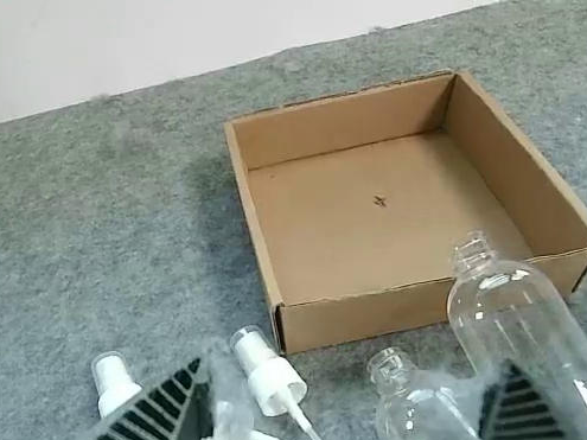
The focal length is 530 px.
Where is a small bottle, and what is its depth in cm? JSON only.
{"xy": [422, 421], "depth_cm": 23.4}
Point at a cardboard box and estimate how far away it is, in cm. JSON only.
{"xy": [364, 184], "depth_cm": 33.2}
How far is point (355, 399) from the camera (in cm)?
24.5
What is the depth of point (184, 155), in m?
0.379
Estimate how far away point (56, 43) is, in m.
0.410
